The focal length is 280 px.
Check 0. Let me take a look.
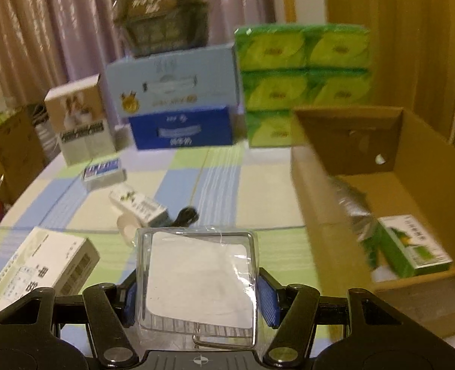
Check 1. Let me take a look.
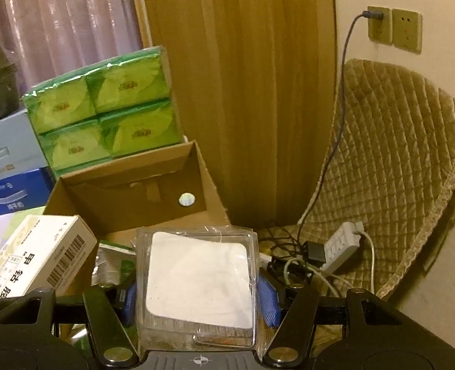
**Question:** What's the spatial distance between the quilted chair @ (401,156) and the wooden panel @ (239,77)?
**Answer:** 44.1 centimeters

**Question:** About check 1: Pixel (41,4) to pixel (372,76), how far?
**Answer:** 153.1 centimeters

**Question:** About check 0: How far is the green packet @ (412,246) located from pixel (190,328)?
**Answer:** 28.9 centimeters

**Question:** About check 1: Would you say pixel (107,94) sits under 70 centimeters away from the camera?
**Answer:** yep

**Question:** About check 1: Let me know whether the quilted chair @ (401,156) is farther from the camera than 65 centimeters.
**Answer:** nope

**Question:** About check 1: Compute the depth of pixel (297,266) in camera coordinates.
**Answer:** 62.8 centimeters

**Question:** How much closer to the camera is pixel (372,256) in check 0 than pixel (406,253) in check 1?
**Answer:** 20.0 centimeters

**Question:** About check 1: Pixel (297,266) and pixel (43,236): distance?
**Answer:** 57.6 centimeters

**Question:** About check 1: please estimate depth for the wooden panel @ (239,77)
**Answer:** 70.5 centimeters

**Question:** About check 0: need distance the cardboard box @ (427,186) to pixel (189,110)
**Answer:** 48.0 centimeters

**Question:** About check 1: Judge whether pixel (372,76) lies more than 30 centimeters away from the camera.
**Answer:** yep

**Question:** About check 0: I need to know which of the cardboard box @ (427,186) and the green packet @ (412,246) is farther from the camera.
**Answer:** the cardboard box

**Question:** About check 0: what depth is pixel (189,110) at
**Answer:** 58.6 centimeters

